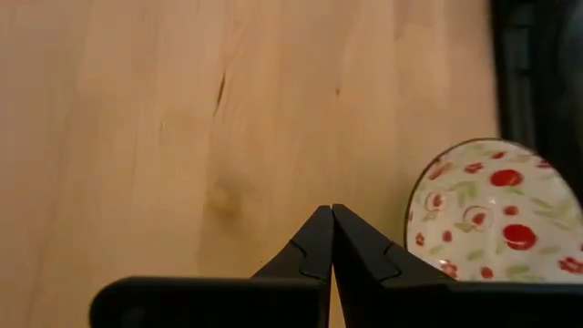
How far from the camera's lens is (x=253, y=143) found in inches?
8.56

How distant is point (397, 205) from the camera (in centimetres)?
22.9

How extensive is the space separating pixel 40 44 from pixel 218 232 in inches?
7.10

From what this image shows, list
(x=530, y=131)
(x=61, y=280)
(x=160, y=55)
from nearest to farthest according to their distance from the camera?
1. (x=61, y=280)
2. (x=160, y=55)
3. (x=530, y=131)

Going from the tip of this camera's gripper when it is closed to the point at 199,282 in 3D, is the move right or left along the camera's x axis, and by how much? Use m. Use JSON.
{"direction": "left", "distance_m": 0.021}

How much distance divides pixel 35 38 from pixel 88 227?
0.450 ft

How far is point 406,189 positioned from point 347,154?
5.5 centimetres

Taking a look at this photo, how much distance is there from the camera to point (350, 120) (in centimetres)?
23.3

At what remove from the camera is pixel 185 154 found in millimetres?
208

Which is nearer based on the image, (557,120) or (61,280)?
(61,280)

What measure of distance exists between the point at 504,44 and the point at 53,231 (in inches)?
15.20

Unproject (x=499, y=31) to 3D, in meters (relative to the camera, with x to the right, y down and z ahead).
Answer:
(0.190, -0.125, 0.269)

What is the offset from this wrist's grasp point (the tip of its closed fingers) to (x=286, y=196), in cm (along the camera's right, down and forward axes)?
(-1.6, 0.2, 10.6)

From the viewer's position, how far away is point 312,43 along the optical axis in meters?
0.24

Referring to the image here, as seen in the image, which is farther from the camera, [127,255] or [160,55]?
[160,55]

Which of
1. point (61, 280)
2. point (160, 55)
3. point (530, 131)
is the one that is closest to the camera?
point (61, 280)

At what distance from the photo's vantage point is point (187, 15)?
224mm

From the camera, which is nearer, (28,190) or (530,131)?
(28,190)

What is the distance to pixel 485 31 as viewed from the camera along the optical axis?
272 mm

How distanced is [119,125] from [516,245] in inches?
11.37

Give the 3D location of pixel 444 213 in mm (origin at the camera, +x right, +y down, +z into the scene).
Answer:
(115, 36, 223)

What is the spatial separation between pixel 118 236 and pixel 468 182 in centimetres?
24.5

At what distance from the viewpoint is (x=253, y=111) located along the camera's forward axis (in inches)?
8.71

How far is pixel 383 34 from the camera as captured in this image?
0.827 ft

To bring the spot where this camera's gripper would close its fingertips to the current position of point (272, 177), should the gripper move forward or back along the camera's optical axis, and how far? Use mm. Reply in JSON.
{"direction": "forward", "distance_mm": 106}

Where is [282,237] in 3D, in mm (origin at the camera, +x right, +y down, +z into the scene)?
(-8, 50, 210)

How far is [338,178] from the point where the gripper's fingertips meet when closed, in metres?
0.12
